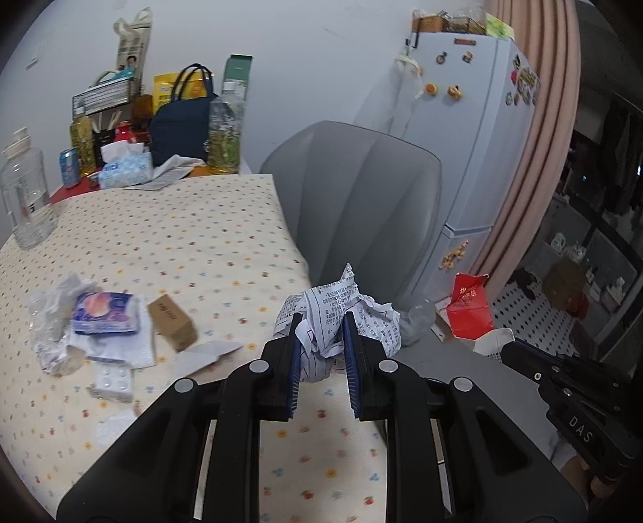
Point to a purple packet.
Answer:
(105, 314)

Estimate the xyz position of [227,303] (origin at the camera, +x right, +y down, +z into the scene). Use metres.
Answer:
(-0.100, 0.048, 0.249)

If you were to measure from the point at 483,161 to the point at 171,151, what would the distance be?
1.001 meters

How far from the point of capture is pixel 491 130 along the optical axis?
63.5 cm

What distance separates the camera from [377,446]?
15.5 centimetres

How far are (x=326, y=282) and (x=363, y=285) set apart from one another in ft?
0.468

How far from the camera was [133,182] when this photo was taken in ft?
1.393

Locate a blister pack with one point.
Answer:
(114,380)

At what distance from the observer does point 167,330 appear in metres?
0.173

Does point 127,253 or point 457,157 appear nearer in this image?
point 127,253

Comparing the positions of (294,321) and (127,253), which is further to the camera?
(127,253)

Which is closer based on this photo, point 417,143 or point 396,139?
point 396,139

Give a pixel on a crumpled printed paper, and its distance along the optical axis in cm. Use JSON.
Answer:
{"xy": [337, 317], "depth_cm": 10.9}

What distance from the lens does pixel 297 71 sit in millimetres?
787

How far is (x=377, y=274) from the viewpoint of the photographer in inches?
20.16

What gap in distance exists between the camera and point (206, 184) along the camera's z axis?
1.541 feet

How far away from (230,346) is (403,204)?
413 millimetres

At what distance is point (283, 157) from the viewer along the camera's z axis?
23.87 inches

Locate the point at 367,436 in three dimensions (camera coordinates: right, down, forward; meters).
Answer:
(0.038, 0.146, 0.162)

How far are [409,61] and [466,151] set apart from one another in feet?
1.601

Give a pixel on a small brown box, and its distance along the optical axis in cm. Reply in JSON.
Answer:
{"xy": [173, 322], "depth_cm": 18.1}
